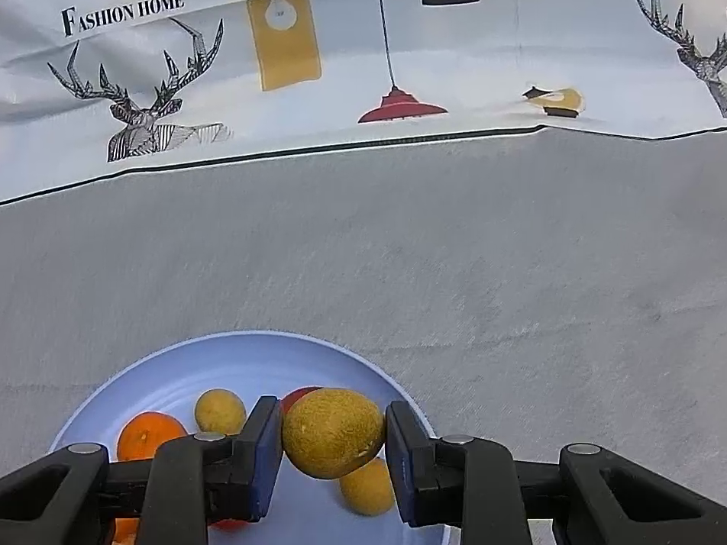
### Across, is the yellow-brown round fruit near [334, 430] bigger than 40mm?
no

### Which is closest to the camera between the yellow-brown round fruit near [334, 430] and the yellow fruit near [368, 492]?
The nearer one is the yellow-brown round fruit.

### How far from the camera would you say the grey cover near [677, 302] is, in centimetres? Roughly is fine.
Approximately 32cm.

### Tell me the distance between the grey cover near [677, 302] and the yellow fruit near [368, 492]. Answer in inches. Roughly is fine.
My estimate is 9in.

